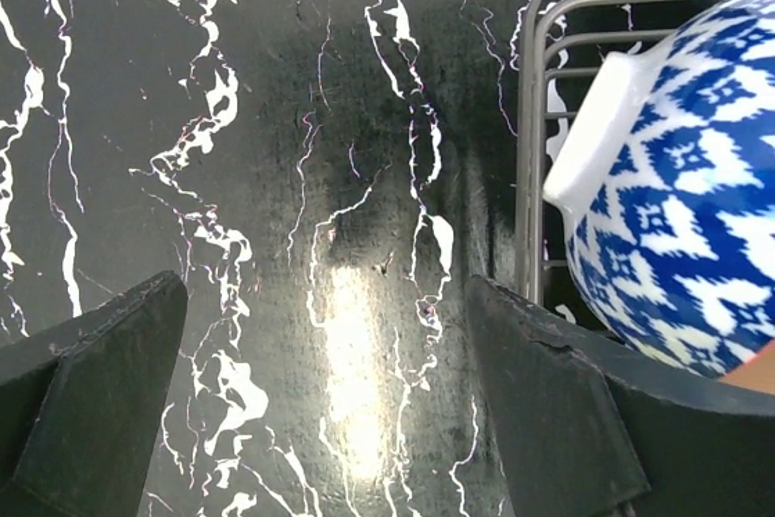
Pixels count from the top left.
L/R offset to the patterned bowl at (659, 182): Right by 3.0 in
